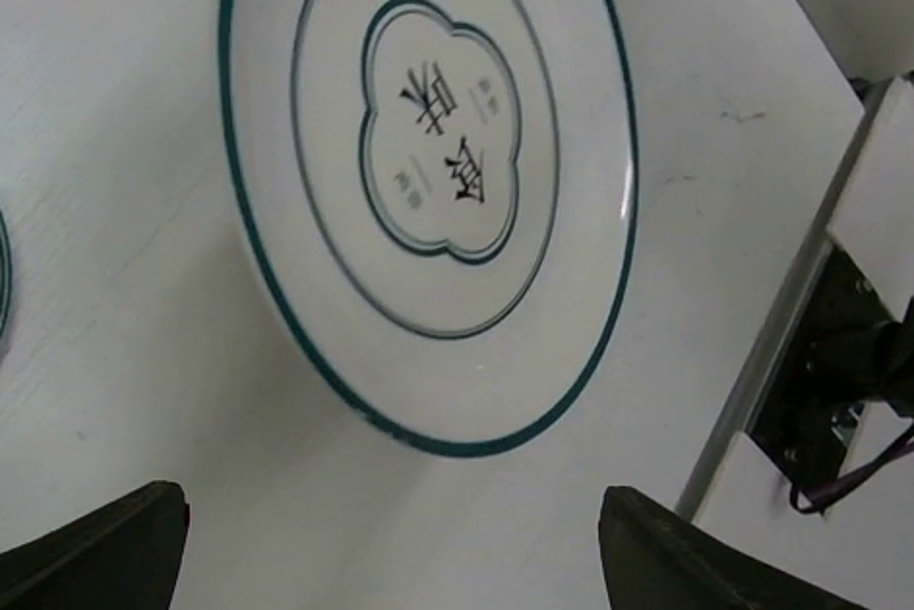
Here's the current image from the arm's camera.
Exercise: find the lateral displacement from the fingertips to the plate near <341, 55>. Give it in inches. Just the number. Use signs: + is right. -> -0.6
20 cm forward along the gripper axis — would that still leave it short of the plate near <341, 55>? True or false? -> False.
